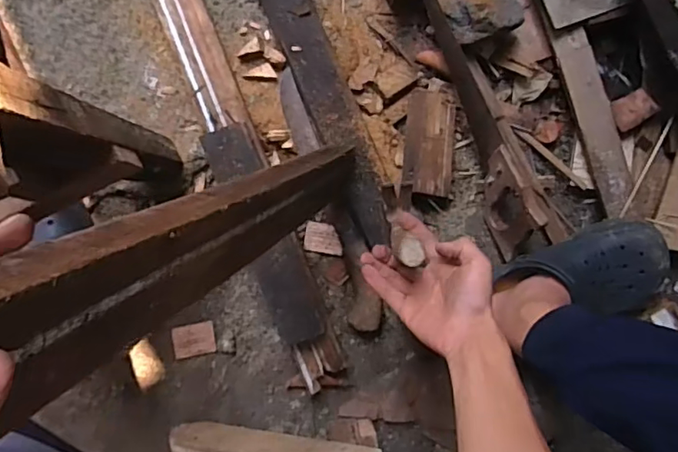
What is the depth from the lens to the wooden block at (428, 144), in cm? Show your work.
Edges: (431, 91), (425, 195)
Actual size across the view ≈ 14.4 cm
Size in the image = √((431 − 425)² + (195 − 91)²) = 104 px
Focal length ≈ 560 px
Depth = focal length × actual size ÷ size in the image = 560 × 14.4 ÷ 104 = 77.5 cm
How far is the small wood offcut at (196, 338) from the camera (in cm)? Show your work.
Edges: (172, 344), (215, 336)
Actual size across the view ≈ 5.9 cm
Size in the image = √((215 − 172)² + (344 − 336)²) = 44 px
Depth = focal length × actual size ÷ size in the image = 560 × 5.9 ÷ 44 = 75.1 cm
